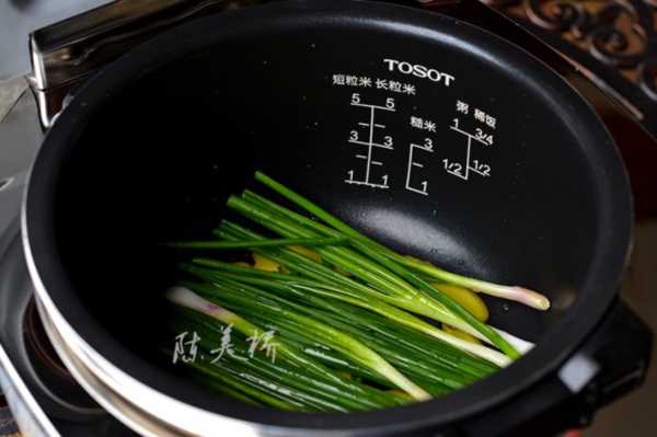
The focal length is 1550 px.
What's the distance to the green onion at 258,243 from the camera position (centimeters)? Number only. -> 65.2
